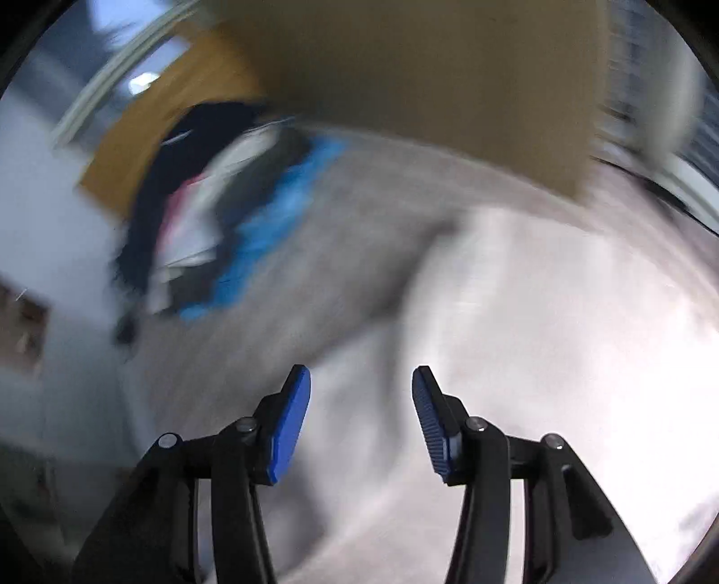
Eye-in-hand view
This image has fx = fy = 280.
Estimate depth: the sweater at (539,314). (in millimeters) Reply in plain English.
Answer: The sweater at (539,314) lies at roughly 161 mm from the camera.
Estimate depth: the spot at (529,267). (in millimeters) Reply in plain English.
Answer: The spot at (529,267) lies at roughly 174 mm from the camera.
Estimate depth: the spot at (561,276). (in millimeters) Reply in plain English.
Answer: The spot at (561,276) lies at roughly 161 mm from the camera.
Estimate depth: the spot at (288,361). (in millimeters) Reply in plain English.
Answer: The spot at (288,361) lies at roughly 228 mm from the camera.
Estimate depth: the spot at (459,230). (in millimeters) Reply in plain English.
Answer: The spot at (459,230) lies at roughly 203 mm from the camera.
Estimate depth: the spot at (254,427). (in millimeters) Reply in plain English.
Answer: The spot at (254,427) lies at roughly 74 mm from the camera.
